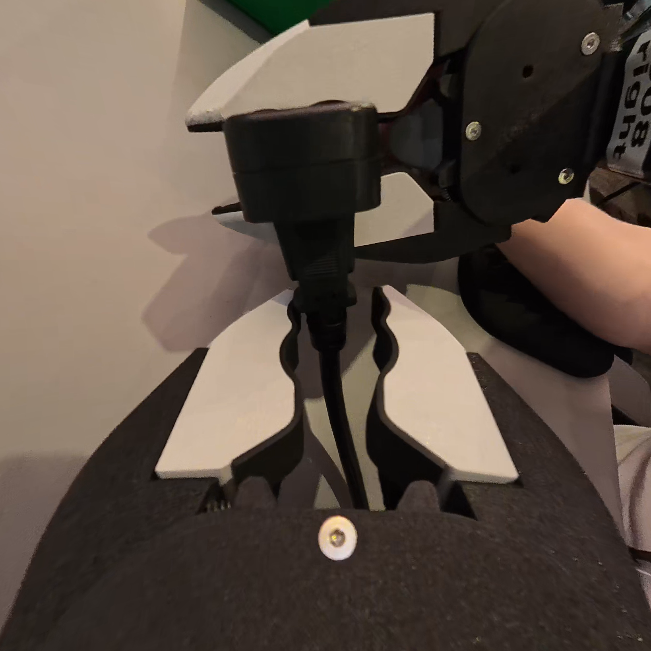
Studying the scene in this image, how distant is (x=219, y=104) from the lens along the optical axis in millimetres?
110

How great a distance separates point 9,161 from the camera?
0.554 ft

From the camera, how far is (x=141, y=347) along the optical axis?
0.554ft

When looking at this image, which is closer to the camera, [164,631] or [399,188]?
[164,631]

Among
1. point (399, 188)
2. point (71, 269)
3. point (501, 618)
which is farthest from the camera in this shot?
point (71, 269)

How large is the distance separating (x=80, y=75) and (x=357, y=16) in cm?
19.2

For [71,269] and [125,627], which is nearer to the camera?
[125,627]

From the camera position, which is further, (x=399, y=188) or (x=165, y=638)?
(x=399, y=188)

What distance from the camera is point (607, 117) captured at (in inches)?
4.19

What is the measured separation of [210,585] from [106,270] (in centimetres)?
17.2

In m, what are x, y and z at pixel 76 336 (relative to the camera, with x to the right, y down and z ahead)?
(-0.119, 0.005, 0.160)

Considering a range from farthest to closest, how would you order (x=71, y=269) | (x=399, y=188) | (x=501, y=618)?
(x=71, y=269) > (x=399, y=188) > (x=501, y=618)

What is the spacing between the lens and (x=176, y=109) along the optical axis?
0.212 m

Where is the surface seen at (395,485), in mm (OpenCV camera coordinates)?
(43, 97, 197)

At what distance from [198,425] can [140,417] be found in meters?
0.014

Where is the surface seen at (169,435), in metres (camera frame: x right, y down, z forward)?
(-0.033, 0.023, 0.071)

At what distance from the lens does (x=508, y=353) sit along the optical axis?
10.49 inches

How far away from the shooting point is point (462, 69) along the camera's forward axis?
0.341ft

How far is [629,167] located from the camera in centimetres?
9.5

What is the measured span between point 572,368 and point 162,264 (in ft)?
1.102

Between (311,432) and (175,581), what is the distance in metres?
0.145

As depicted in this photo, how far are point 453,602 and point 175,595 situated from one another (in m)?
0.038

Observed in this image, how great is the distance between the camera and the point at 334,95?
108mm
